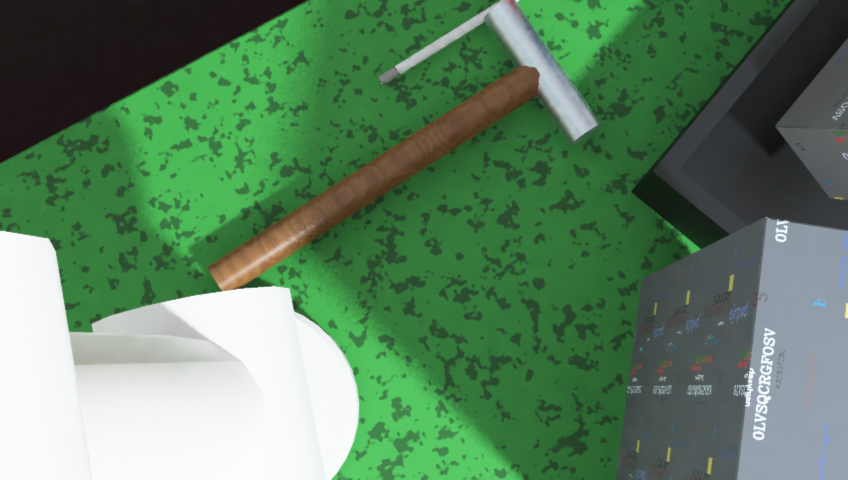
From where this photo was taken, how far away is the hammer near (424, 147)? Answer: approximately 76.4 centimetres
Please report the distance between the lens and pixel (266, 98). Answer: approximately 79.5 centimetres
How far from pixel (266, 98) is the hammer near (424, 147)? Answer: approximately 12.4 centimetres
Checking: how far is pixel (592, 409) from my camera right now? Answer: approximately 76.6 centimetres
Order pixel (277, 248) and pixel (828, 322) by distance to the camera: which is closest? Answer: pixel (828, 322)
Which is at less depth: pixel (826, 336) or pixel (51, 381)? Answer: pixel (51, 381)
